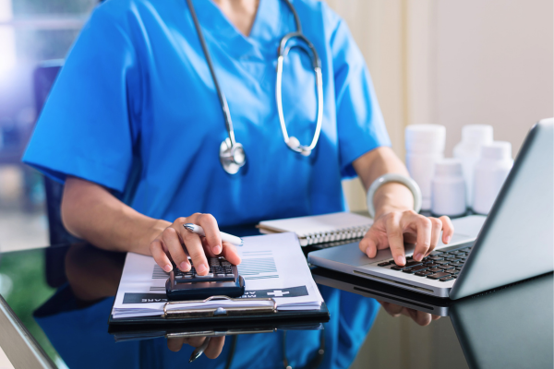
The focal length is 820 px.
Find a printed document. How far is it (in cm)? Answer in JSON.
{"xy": [256, 267], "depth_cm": 93.3}
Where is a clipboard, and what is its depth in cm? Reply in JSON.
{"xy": [224, 315], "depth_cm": 80.4}
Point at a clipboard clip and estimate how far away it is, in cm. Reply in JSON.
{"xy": [218, 309], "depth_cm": 80.1}
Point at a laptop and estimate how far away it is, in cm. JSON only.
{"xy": [490, 247], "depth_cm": 81.1}
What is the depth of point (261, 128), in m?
1.322
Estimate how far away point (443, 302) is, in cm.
86.2
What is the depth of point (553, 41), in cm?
170.8
